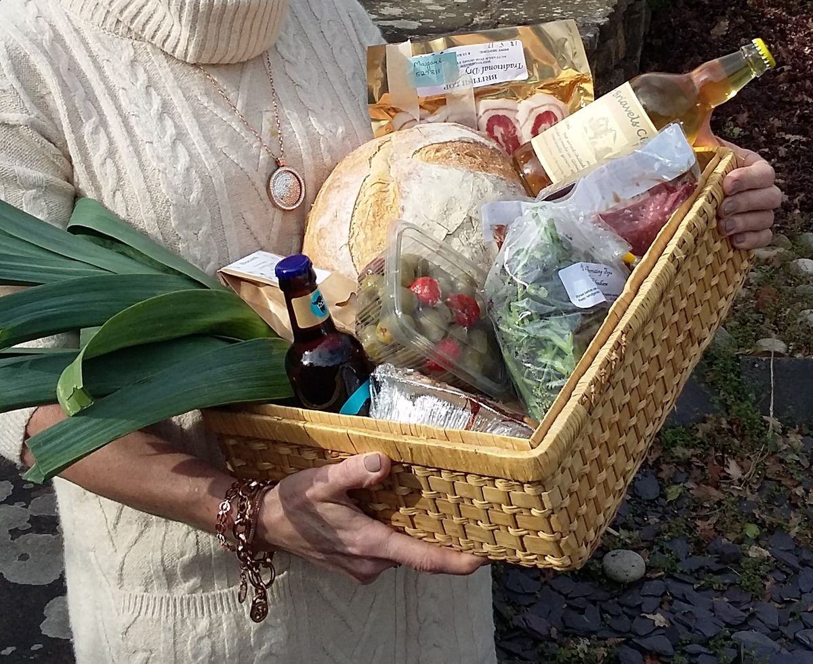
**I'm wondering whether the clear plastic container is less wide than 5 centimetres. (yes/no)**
no

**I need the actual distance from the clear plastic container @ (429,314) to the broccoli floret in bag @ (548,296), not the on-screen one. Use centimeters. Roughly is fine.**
10 centimetres

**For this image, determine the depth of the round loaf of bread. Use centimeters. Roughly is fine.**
112 centimetres

